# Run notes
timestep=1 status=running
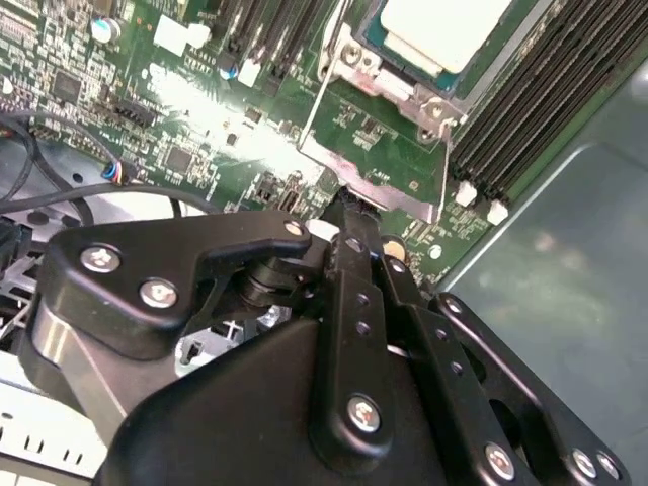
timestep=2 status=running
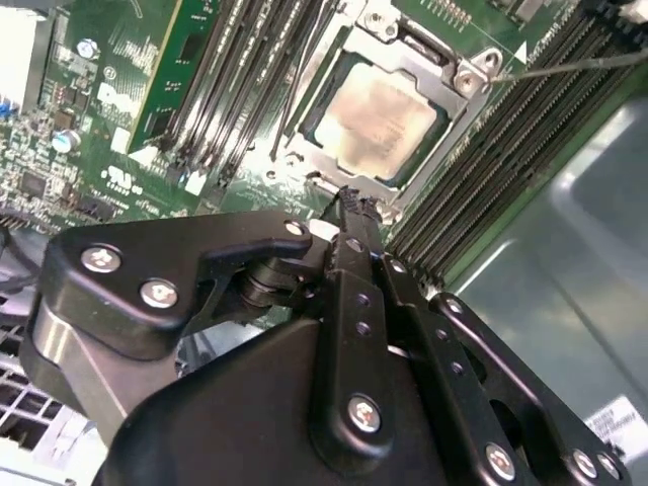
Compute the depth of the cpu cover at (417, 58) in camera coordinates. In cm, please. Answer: 16.3
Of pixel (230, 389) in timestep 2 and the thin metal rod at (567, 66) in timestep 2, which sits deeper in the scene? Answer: thin metal rod at (567, 66) in timestep 2
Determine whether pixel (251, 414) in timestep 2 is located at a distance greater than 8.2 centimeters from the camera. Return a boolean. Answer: False
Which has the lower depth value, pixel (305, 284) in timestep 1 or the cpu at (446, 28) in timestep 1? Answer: pixel (305, 284) in timestep 1
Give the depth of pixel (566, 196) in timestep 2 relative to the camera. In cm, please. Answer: 18.7
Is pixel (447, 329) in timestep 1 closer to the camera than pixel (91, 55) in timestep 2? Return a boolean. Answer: True
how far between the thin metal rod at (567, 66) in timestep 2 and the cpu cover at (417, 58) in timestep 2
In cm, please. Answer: 6.4
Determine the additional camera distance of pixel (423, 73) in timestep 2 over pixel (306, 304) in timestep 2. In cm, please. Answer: 5.4
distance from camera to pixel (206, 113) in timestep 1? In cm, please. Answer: 19.2
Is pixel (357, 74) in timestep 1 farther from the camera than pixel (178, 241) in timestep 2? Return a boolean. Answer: True
